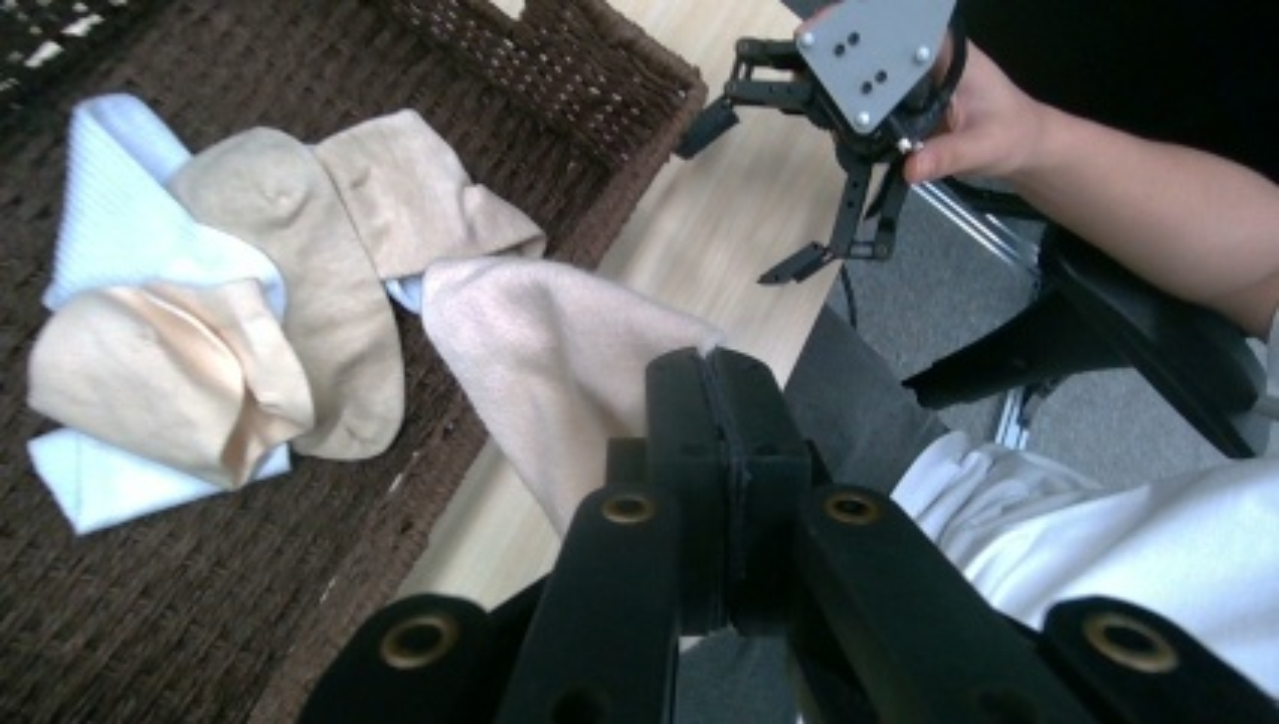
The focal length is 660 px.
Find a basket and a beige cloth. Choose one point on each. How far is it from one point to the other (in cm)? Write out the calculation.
Basket: pixel (179, 616), depth ≈ 29.1 cm
Beige cloth: pixel (167, 372), depth ≈ 26.2 cm
Gap across the image ≈ 11.1 cm
Depth gap = 29.1 − 26.2 = 2.9 cm
Straight-line distance = √(gap across the image² + depth gap²) = √(11.1² + 2.9²) = 11.5 cm
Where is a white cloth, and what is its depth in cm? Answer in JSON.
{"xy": [1165, 544], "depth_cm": 37.1}
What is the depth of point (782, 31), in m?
0.478
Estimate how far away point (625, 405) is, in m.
0.126
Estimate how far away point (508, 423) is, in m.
0.128
